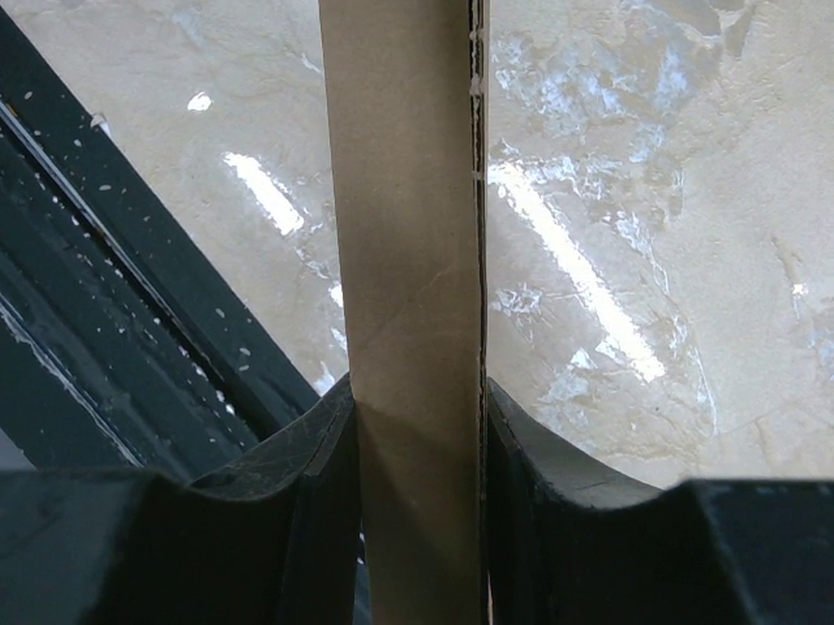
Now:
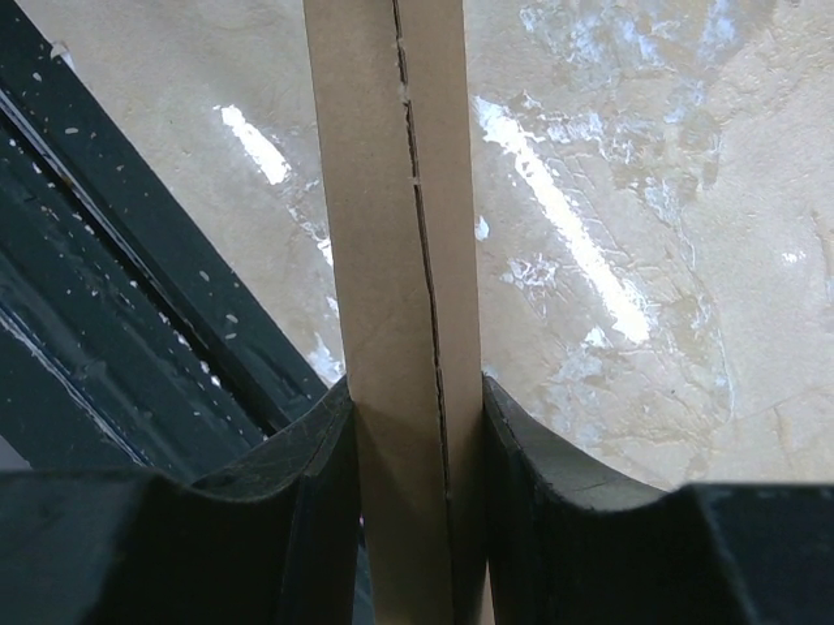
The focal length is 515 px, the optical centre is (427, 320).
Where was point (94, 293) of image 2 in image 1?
[121, 330]
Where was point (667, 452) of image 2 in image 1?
[656, 468]
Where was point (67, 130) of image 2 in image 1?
[101, 187]
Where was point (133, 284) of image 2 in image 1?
[156, 321]
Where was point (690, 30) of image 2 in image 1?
[646, 83]
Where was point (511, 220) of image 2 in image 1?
[497, 254]
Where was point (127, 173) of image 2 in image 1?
[152, 223]
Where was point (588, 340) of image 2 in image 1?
[573, 362]
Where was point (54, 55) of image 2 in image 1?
[93, 124]
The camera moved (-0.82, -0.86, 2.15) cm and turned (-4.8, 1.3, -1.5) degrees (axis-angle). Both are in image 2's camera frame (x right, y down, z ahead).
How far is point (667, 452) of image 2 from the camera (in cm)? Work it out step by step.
Match in image 1: (656, 468)
Lens distortion: small
Corrected for the turn = (656, 468) rotated by (4.8, -1.3, 1.5) degrees = (634, 427)
Parallax in x = 634 − 667 = -33 px
Pixels from centre = 634 − 427 = 207 px
Depth = (focal length × move right − pixels from centre × move ahead) / parallax = (515 × (-0.82) − 207 × 2.15) / (-33) = (-422.3 − 445.05) / (-33) = -867.35 / (-33) = 26.3 cm
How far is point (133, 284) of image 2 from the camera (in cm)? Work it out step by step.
Match in image 1: (156, 321)
Lens distortion: small
Corrected for the turn = (156, 321) rotated by (4.8, -1.3, 1.5) degrees = (140, 270)
Parallax in y = 270 − 284 = -14 px
Pixels from centre = 270 − 320 = -50 px
Depth = (focal length × move down − pixels from centre × move ahead) / parallax = (515 × (-0.86) − (-50) × 2.15) / (-14) = (-442.9 − (-107.5)) / (-14) = -335.4 / (-14) = 24.0 cm
